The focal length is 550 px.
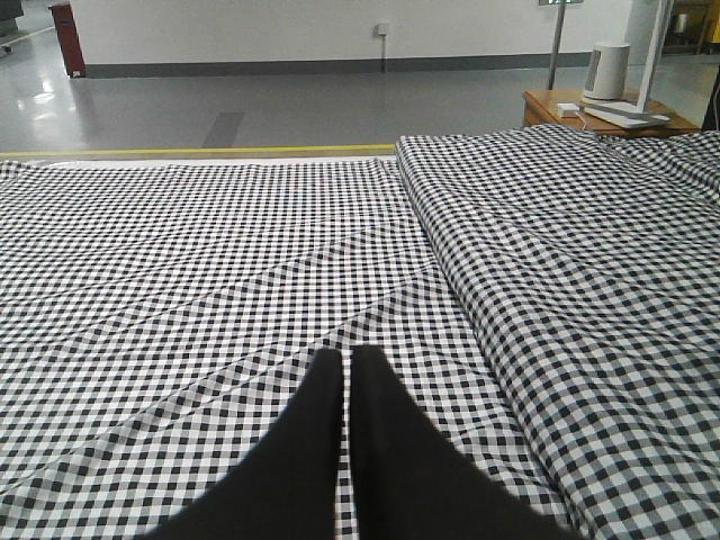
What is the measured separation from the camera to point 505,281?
0.814 meters

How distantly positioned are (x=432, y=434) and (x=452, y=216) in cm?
95.1

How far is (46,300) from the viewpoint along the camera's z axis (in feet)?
3.063

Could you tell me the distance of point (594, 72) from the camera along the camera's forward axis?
185.8 cm

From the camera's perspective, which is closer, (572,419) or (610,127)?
(572,419)

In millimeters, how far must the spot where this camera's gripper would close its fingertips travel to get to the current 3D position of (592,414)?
544

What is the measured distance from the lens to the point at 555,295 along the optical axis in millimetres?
782

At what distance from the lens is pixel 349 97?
4.060 m

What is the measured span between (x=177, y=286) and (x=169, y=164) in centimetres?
61.9

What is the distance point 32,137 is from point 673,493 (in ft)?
12.645

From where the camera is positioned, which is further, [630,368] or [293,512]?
[630,368]

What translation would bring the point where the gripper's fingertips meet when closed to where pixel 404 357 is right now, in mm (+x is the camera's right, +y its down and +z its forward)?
(79, 126, 670)

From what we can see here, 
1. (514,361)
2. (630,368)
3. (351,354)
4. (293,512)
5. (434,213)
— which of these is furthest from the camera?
(434,213)

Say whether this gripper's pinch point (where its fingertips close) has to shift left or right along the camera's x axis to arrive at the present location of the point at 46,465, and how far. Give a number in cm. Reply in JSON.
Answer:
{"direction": "left", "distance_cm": 33.5}

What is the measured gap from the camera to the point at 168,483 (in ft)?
2.007

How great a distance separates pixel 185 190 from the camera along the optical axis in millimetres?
1329

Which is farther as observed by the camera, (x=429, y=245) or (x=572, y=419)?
(x=429, y=245)

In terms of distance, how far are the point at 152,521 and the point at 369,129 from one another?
303.4 cm

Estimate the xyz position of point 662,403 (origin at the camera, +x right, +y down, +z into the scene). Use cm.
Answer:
(32.9, 16.3, 58.7)

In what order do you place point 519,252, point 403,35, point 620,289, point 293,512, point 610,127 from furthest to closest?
point 403,35, point 610,127, point 519,252, point 620,289, point 293,512

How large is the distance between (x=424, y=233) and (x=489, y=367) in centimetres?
39.8

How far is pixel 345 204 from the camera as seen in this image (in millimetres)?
1244

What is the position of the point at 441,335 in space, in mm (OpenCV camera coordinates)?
(139, 132, 833)

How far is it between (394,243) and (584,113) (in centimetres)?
105.6

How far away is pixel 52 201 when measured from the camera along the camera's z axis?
50.35 inches

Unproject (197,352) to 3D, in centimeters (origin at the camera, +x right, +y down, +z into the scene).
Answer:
(-21.9, 15.2, 80.3)

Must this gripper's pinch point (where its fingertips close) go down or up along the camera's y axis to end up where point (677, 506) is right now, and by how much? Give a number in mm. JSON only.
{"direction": "down", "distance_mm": 194}
